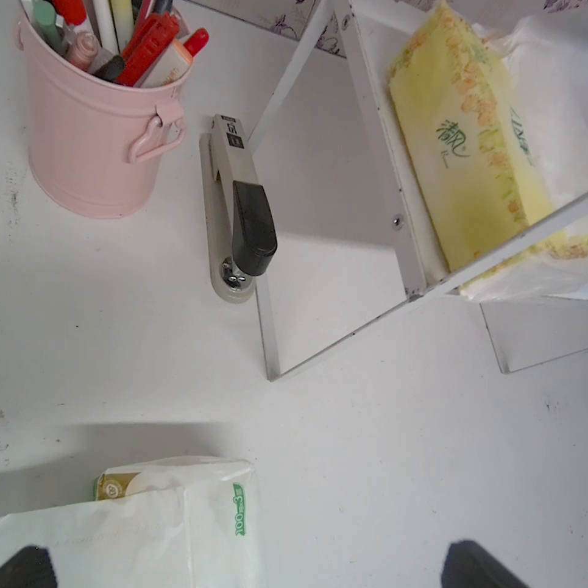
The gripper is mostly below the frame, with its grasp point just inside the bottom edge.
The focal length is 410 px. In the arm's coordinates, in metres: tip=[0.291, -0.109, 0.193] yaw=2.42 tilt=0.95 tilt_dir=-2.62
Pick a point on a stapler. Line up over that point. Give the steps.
Stapler: pixel (241, 230)
Going straight down, the gripper lands at: (142, 539)
Gap right in the picture ≈ 0.048 m
Gap up in the picture ≈ 0.185 m
Picture right, in the arm's axes = (cos(yaw), sin(yaw)) = (cos(2.42), sin(2.42)) = (-0.751, 0.661)
Picture up, in the arm's axes = (-sin(yaw), cos(yaw)) = (-0.661, -0.751)
Move = gap right × picture right + gap up × picture up = 0.048 × (-0.751, 0.661) + 0.185 × (-0.661, -0.751) = (-0.158, -0.107) m
Goal = tip + move = (0.291, -0.109) + (-0.158, -0.107) = (0.133, -0.216) m
Distance to move = √((-0.158)² + (-0.107)²) = 0.191 m
Lined up to begin with (within 0.02 m)? 0.191 ≥ 0.02, so no
